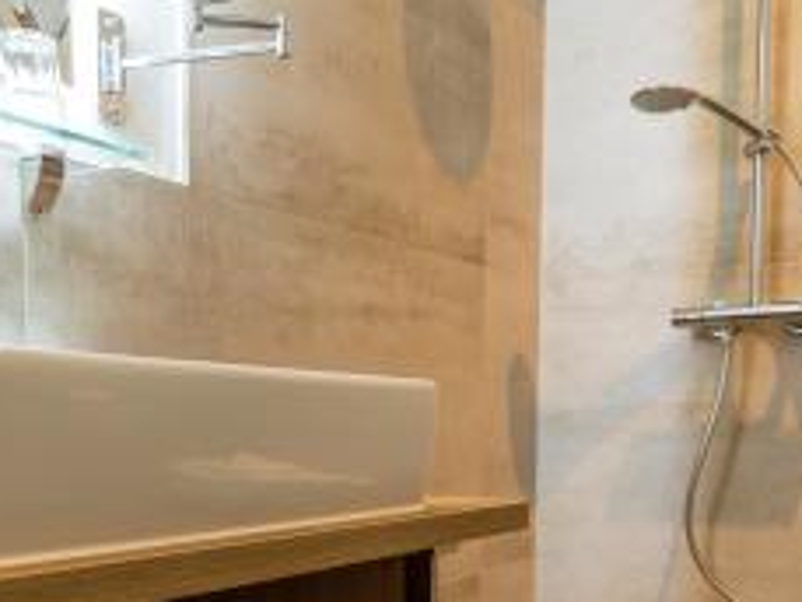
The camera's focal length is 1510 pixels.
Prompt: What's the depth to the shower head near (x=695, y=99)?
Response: 6.1 feet

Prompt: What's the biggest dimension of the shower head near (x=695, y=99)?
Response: 0.6 feet

